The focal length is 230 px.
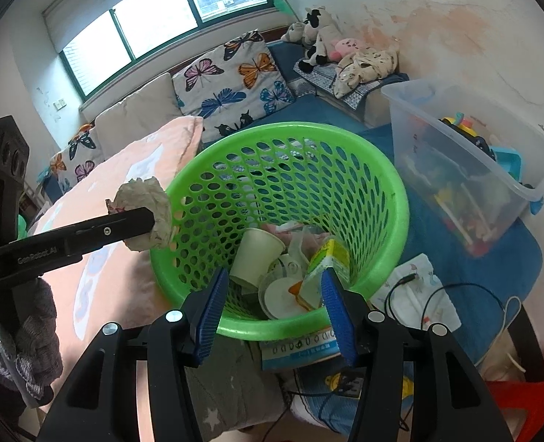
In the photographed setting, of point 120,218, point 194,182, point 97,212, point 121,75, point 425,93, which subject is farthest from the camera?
point 121,75

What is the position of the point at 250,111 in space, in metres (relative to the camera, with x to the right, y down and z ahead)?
(-0.112, -0.562, 1.067)

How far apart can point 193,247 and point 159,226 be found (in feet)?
0.419

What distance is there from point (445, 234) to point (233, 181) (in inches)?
18.70

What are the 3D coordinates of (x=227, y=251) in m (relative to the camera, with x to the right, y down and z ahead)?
(-0.074, 0.050, 0.364)

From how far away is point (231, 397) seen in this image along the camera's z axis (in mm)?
199

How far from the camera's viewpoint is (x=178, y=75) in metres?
0.942

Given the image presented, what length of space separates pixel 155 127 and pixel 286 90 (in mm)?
741

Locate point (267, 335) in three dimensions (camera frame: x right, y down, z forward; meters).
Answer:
(-0.003, 0.078, 0.141)

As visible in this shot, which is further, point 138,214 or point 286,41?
point 286,41

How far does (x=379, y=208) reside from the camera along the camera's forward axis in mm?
223

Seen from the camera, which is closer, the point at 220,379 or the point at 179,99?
the point at 220,379

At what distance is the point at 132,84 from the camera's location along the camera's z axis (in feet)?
4.660

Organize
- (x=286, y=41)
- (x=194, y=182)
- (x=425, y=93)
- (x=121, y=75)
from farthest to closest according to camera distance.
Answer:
(x=121, y=75)
(x=286, y=41)
(x=425, y=93)
(x=194, y=182)

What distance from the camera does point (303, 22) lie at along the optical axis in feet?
3.047

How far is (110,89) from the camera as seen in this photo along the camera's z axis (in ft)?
4.514

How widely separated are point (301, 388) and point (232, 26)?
2.187 m

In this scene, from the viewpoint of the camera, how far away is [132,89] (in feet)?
4.761

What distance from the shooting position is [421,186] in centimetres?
47.0

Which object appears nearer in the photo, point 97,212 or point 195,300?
point 195,300

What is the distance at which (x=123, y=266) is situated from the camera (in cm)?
22.8

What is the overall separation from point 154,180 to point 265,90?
1085 millimetres

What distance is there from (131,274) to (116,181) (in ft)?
1.011
